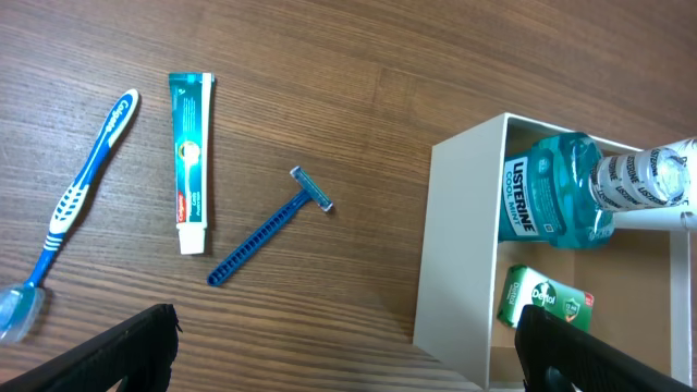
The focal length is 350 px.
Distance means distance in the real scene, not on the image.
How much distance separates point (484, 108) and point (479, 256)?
19.0 centimetres

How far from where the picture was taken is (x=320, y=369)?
289mm

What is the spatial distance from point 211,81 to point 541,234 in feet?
0.905

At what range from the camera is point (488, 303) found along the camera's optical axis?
22.3 centimetres

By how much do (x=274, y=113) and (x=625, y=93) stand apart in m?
0.426

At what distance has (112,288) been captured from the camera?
0.833ft

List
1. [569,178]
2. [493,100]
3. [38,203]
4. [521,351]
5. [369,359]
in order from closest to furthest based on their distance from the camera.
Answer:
1. [521,351]
2. [569,178]
3. [38,203]
4. [369,359]
5. [493,100]

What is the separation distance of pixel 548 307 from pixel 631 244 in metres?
0.096

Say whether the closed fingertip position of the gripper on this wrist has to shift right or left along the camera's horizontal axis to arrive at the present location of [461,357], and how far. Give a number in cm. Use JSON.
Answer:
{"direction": "right", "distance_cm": 7.8}

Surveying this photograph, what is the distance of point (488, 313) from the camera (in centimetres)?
22.2

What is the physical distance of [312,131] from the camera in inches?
12.19

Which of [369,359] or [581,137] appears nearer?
[581,137]

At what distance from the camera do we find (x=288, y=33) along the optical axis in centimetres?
31.4

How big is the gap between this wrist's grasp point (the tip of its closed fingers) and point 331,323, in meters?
0.214

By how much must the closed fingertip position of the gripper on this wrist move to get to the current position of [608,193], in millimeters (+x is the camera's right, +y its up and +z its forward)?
(146, 36, 100)

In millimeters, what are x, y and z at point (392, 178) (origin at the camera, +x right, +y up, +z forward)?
(40, 17, 326)

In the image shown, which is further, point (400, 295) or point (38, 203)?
point (400, 295)

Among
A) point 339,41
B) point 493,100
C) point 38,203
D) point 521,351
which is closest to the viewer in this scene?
point 521,351

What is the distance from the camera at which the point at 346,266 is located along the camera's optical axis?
30.5cm

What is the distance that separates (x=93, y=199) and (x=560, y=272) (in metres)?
0.430

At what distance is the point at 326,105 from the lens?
31.6 centimetres

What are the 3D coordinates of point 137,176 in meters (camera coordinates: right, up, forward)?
(-0.160, 0.015, 0.267)

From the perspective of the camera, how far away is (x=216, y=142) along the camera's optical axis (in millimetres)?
286

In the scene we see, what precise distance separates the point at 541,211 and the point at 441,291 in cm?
9.6

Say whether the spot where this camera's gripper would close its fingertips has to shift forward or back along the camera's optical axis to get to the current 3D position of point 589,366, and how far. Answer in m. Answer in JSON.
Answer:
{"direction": "back", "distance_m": 0.028}

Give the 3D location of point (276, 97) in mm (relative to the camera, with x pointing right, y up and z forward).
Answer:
(-63, 86, 304)

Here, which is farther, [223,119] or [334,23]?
[334,23]
